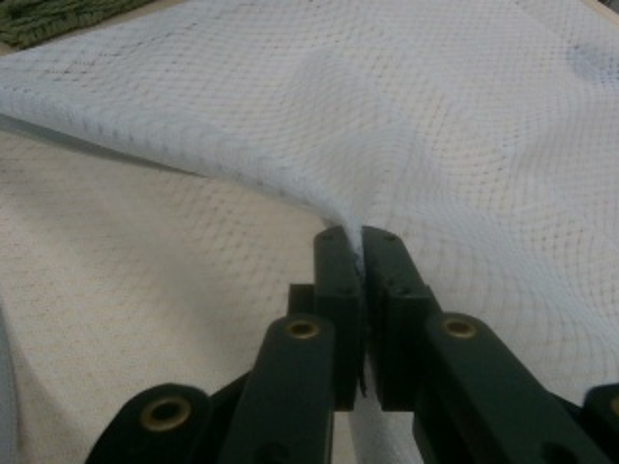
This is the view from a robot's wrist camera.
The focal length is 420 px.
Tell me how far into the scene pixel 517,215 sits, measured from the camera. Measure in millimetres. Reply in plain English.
Pixel 517,215 is at a depth of 218mm.
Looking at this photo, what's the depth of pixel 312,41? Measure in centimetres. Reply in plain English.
Pixel 312,41 has a depth from the camera of 25.6cm.
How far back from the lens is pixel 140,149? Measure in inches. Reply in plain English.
The camera is separated from pixel 140,149 by 6.3in.
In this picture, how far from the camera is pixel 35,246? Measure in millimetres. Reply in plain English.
The camera is separated from pixel 35,246 by 168mm.
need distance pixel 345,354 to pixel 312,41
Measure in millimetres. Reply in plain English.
A string stretched from pixel 345,354 to pixel 312,41 would measure 226mm.
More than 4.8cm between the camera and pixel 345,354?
Yes.
